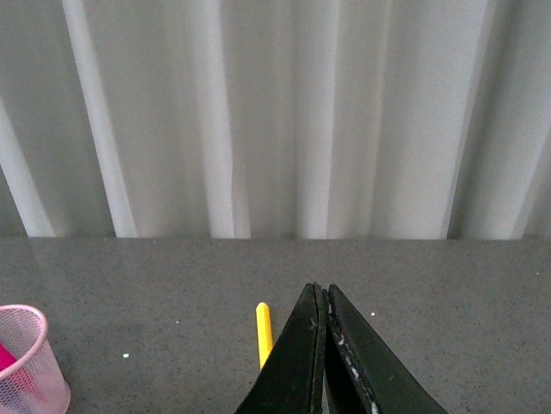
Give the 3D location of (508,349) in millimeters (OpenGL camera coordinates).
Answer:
(258, -158, -452)

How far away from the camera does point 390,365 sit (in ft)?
0.23

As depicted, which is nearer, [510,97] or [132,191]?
[510,97]

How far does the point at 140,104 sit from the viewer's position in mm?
573

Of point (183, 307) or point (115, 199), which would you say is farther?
point (115, 199)

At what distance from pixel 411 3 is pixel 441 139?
187mm

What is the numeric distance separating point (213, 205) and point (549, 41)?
1.660 feet

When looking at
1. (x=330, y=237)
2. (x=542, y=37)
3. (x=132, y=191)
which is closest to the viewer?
(x=542, y=37)

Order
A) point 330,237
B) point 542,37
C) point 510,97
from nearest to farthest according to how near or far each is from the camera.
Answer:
point 542,37, point 510,97, point 330,237

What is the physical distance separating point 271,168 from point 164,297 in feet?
0.82

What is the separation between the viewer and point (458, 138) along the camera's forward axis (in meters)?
0.57

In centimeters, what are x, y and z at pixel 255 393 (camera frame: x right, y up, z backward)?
(-0.3, -2.9, -6.5)

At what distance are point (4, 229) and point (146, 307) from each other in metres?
0.38

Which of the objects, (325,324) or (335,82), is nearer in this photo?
(325,324)

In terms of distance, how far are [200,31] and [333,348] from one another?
50.3cm

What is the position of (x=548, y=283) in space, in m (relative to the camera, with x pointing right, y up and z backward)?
(0.369, -0.103, -0.550)

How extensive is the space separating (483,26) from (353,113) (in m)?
0.19

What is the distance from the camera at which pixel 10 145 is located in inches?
22.66

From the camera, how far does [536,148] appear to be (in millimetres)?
557

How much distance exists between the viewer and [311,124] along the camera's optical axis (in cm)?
58.1

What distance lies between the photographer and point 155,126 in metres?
0.60

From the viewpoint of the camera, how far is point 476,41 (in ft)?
1.63

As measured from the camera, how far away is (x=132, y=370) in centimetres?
43.6
